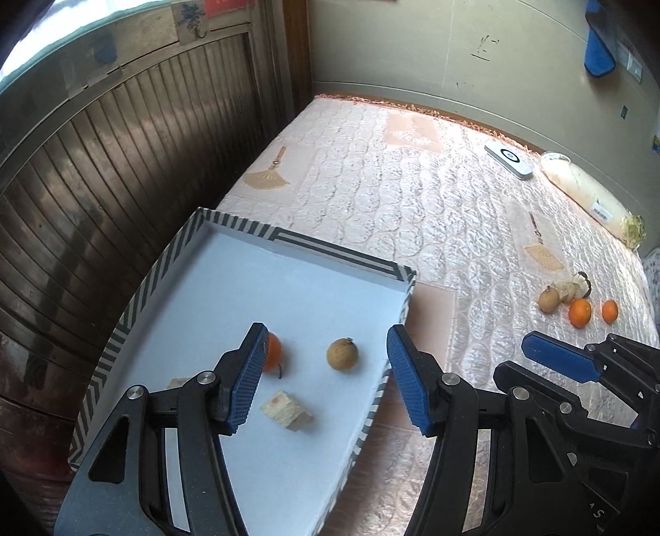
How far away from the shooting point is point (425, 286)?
0.23m

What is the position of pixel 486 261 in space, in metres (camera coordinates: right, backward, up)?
(0.176, -0.240, 0.009)

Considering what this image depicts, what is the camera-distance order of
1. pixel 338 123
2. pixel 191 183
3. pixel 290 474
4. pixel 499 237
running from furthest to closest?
pixel 338 123, pixel 191 183, pixel 499 237, pixel 290 474

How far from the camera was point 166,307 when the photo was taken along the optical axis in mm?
218

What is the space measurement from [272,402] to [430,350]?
0.435 ft

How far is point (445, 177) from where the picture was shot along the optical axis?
0.32m

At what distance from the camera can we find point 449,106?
0.55 metres

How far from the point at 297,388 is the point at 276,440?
0.152ft

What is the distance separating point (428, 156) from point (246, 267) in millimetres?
311

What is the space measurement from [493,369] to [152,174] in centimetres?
47.4

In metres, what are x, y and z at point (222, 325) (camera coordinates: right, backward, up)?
(-0.093, -0.209, -0.050)

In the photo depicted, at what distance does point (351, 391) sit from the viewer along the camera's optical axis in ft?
0.58

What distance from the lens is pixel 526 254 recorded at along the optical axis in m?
0.24

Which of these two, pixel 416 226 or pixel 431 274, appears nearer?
pixel 431 274

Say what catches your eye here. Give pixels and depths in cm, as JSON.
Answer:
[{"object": "bed", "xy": [371, 173], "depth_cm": 31.5}]

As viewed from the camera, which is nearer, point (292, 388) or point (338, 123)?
point (292, 388)

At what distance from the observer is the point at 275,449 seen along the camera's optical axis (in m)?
0.15

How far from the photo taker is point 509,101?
1.492ft
